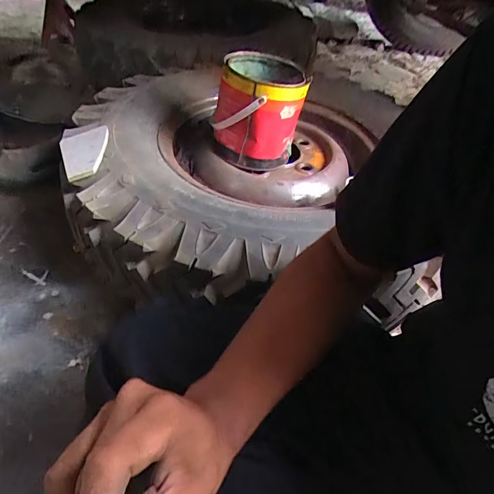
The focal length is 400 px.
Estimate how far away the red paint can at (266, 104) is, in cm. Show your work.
Endpoints: (270, 54), (247, 169)
Physical size ≈ 21.6 cm
Size in pixels = sqrt((270 - 247)^2 + (169 - 54)^2) = 117 px
Distance = focal length * physical size / size in pixels = 400 * 21.6 / 117 = 73.8 cm
